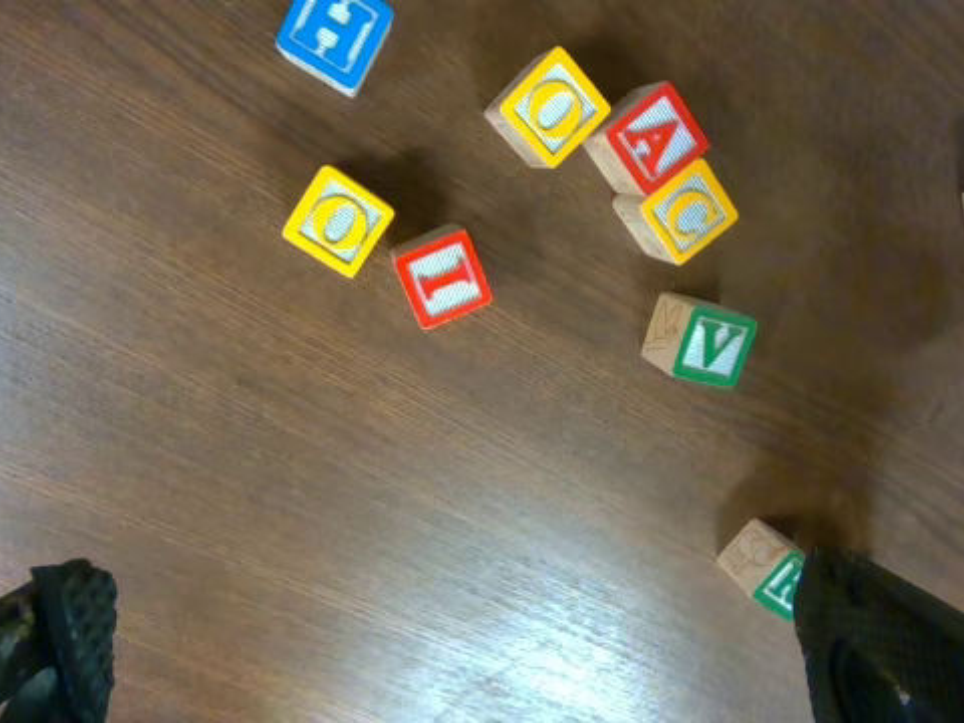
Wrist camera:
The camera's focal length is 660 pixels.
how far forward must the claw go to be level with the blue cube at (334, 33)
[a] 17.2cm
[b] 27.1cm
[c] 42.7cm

a

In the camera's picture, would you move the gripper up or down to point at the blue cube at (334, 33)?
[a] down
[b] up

b

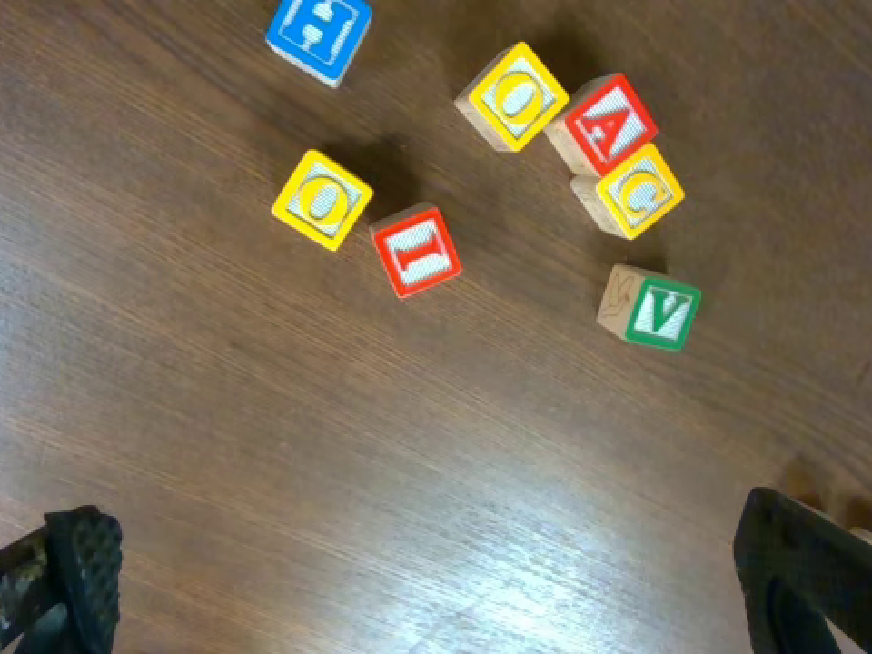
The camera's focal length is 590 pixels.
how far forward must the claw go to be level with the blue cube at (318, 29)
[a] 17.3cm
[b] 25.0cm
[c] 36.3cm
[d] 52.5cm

a

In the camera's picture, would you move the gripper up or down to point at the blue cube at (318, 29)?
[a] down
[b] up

b

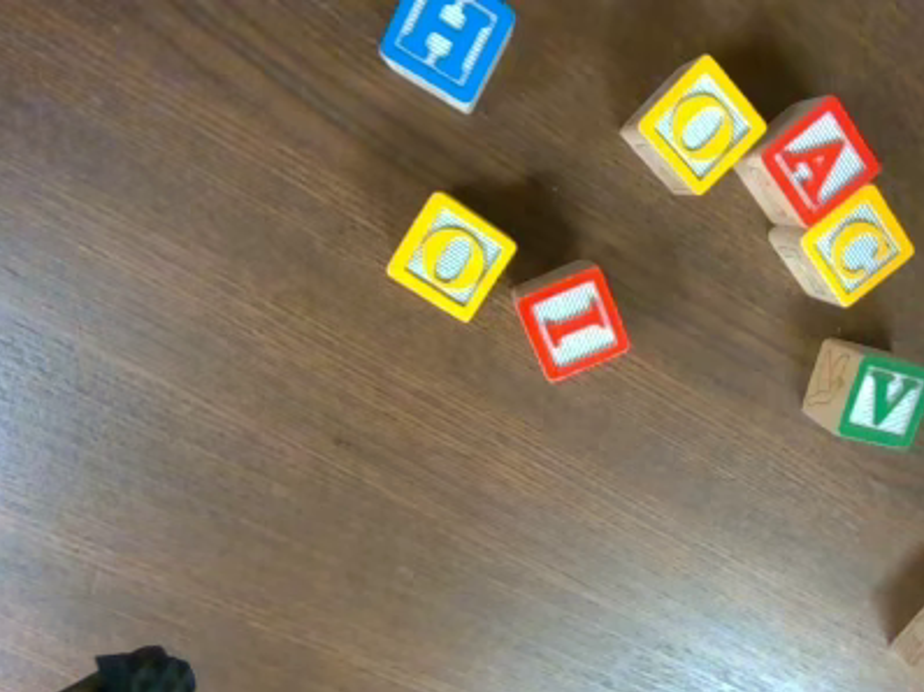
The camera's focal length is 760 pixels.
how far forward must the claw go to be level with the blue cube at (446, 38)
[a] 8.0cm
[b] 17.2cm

b

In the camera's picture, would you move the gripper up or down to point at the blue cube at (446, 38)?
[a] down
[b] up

b

